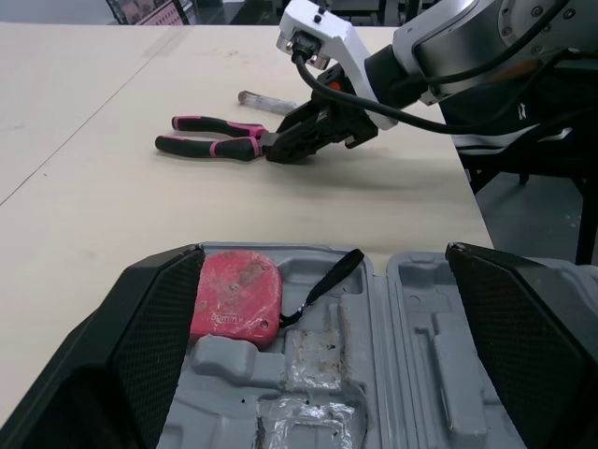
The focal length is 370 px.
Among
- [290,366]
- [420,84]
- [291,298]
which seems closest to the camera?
[290,366]

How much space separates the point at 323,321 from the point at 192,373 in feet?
0.250

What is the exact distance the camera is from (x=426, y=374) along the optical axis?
18.2 centimetres

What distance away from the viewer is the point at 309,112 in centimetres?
31.1

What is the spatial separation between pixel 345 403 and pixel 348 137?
0.669ft

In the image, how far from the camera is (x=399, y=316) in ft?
0.670

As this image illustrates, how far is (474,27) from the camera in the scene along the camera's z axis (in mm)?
227

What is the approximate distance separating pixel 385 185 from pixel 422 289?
11.0 cm

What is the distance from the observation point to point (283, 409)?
0.576 ft

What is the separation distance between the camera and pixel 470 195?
29.5 centimetres

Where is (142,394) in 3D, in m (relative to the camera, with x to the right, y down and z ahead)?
(-0.028, 0.030, 0.065)

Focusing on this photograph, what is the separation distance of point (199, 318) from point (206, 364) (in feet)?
0.086

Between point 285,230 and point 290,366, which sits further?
point 285,230

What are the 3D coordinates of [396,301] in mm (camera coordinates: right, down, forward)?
(57, 43, 211)

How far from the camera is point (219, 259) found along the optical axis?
0.762ft

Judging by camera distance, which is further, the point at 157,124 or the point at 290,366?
the point at 157,124

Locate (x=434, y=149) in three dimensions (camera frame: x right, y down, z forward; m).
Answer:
(0.128, -0.073, 0.342)

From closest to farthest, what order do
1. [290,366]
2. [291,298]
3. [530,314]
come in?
1. [530,314]
2. [290,366]
3. [291,298]

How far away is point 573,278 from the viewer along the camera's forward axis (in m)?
0.213

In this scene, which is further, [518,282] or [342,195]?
[342,195]

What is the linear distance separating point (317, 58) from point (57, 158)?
0.277 metres

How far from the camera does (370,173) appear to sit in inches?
12.47

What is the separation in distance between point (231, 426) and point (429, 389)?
0.316ft
